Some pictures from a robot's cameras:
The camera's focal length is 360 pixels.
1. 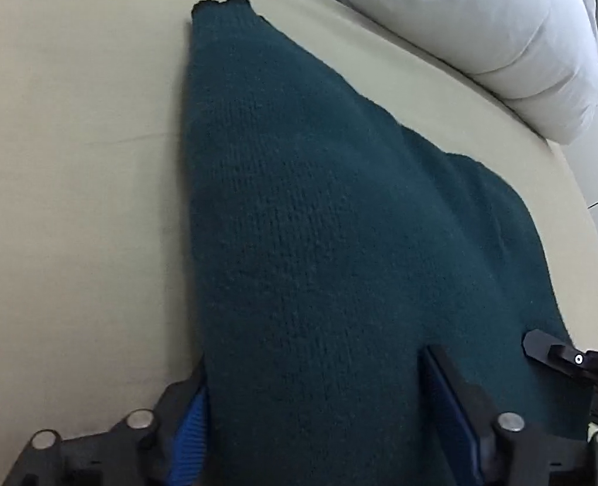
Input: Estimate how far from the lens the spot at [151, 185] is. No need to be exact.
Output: 122 millimetres
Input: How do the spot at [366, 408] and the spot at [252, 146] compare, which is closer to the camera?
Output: the spot at [366, 408]
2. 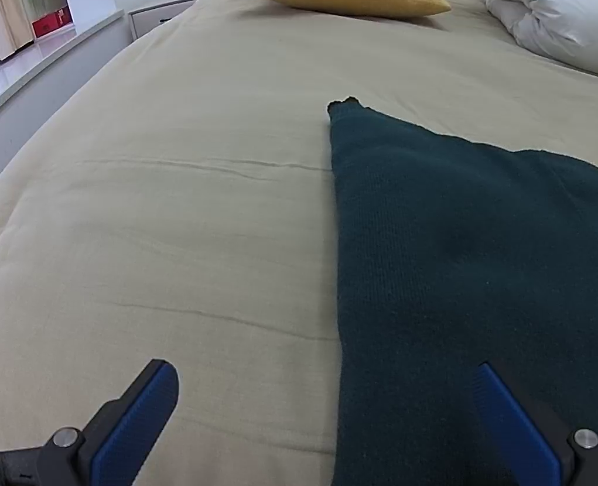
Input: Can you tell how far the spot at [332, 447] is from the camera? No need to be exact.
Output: 151 millimetres
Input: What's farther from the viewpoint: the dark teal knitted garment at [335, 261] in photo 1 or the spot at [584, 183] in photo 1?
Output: the spot at [584, 183] in photo 1
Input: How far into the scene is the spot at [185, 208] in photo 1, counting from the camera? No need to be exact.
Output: 126 millimetres
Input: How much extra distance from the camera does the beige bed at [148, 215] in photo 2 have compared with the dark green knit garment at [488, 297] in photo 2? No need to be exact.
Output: 84 millimetres
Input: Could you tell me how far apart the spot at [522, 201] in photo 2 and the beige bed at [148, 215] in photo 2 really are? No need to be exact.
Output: 287 millimetres
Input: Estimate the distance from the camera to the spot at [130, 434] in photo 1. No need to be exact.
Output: 66 millimetres
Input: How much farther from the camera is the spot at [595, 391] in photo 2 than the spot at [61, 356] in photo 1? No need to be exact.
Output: 55 millimetres
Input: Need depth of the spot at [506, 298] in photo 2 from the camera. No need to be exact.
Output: 182 millimetres
